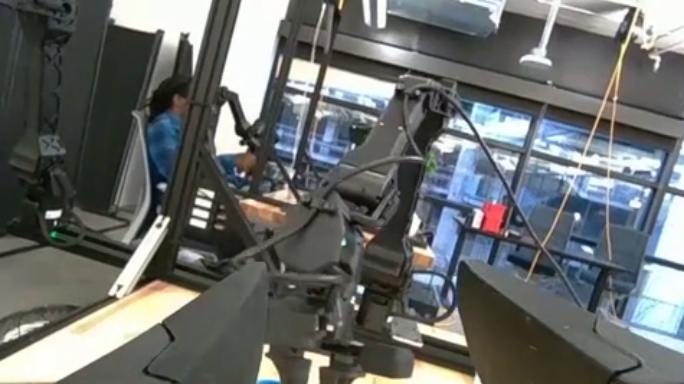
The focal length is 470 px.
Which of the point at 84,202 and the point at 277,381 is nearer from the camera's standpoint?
the point at 277,381

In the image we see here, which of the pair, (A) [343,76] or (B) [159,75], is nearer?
(B) [159,75]

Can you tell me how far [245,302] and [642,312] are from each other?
4.920 metres

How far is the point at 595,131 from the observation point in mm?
4013

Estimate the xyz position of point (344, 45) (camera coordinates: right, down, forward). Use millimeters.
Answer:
(21, -1291, 4185)

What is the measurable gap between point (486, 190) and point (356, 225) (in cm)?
370.0

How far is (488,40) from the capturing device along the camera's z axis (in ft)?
13.323

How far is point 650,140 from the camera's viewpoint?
4.009 metres

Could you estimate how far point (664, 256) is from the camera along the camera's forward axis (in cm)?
405.8

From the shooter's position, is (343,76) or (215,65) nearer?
(215,65)

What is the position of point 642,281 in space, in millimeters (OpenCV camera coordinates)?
(2606, 775, 4094)

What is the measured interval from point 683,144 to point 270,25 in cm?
354.1

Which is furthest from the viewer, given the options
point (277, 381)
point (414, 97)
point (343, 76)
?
point (343, 76)

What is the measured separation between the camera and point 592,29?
12.903 ft

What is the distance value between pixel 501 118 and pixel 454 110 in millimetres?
3698

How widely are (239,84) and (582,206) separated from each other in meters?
3.028

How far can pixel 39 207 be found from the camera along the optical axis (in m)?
0.777

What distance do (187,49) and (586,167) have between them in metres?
3.396

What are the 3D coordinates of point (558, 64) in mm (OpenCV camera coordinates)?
(1810, -1075, 4015)

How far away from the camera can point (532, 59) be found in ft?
12.877

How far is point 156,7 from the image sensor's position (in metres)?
3.498

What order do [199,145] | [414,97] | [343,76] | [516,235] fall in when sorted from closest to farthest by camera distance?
[414,97]
[199,145]
[516,235]
[343,76]

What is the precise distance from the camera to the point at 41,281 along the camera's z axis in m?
2.496
